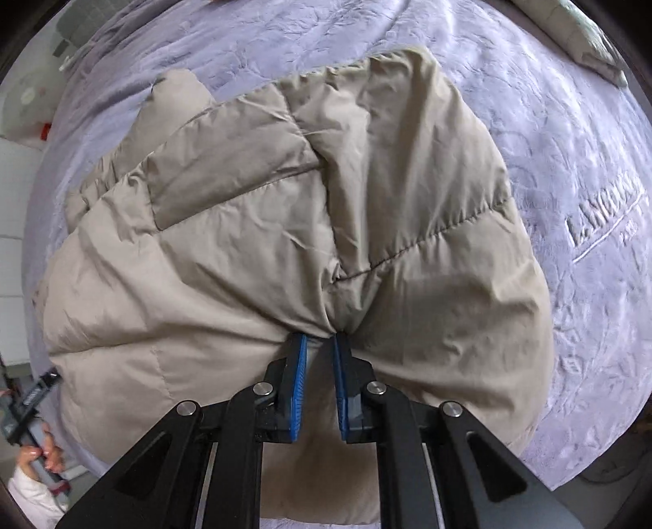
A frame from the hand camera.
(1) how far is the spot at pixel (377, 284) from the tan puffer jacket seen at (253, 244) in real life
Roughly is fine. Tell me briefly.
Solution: 2 inches
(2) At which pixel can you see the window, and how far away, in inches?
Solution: I don't see a window.
